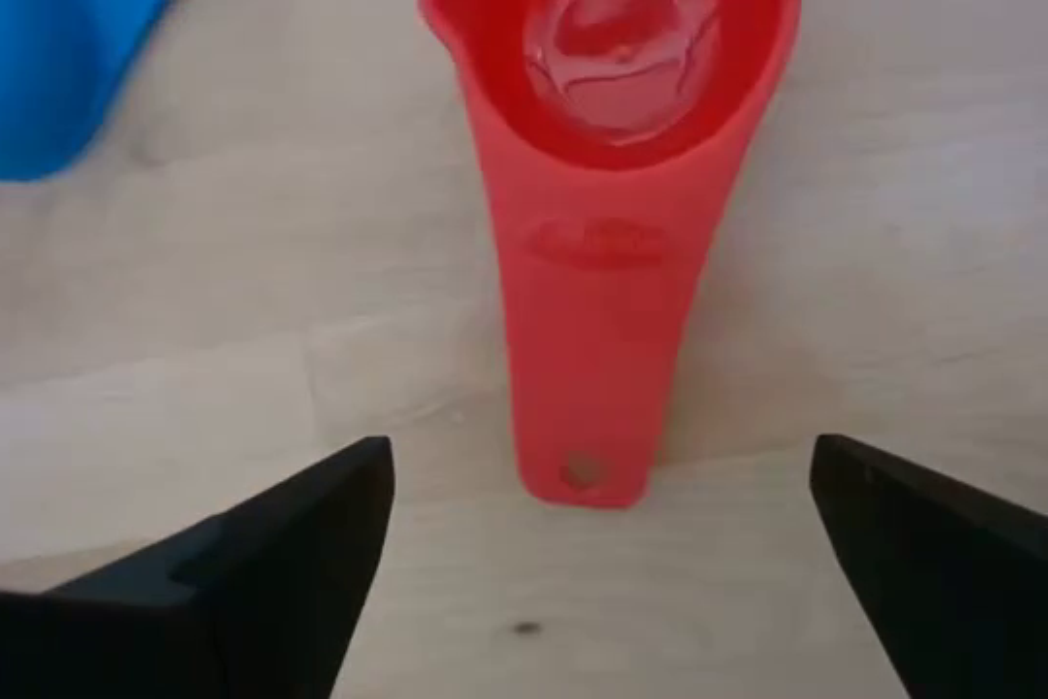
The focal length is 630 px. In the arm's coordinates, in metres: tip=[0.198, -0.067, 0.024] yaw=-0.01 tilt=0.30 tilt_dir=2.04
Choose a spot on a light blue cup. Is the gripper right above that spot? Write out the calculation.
Light blue cup: pixel (22, 59)
Spot straight below the gripper: (605, 432)
Gap right in the picture ≈ -0.134 m
Gap up in the picture ≈ 0.083 m
Picture right, in the arm's axes = (cos(yaw), sin(yaw)) = (cos(-0.01), sin(-0.01)) = (1.000, -0.010)
Picture up, in the arm's axes = (-sin(yaw), cos(yaw)) = (0.010, 1.000)
Move = gap right · picture right + gap up · picture up = -0.134 · (1.000, -0.010) + 0.083 · (0.010, 1.000) = (-0.133, 0.084) m
Target = tip + move = (0.198, -0.067) + (-0.133, 0.084) = (0.065, 0.017) m
Distance to move = √((-0.133)² + 0.084²) = 0.157 m
Lined up (within 0.02 m)? 0.157 ≥ 0.02, so no
